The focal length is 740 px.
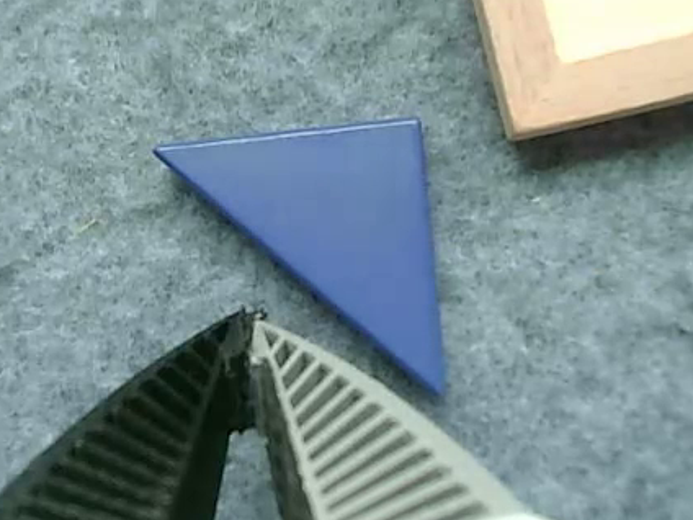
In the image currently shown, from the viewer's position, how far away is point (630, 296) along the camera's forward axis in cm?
12.7

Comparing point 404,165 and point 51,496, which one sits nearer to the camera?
point 51,496

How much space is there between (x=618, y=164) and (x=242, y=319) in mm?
69

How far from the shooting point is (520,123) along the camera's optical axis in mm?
120

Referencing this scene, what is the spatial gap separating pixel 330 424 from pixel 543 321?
0.05 metres

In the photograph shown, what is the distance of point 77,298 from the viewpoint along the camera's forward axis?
13.6 centimetres

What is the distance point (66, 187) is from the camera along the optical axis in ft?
0.45

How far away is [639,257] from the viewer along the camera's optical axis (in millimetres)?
127

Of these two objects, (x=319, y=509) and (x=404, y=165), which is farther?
(x=404, y=165)

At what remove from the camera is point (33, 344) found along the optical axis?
13.6 cm

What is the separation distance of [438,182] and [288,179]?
0.088 ft

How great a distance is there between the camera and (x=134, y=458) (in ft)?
0.30

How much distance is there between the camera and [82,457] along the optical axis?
0.301 feet

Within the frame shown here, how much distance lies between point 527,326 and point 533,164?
28mm

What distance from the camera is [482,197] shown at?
130mm

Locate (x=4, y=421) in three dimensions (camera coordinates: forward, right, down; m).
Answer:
(0.137, -0.065, 0.030)

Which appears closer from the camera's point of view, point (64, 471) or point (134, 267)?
point (64, 471)

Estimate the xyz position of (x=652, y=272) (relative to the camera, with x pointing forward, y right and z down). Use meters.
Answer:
(0.127, 0.050, 0.002)

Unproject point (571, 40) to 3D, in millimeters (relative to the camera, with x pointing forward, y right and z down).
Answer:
(125, 37, -37)
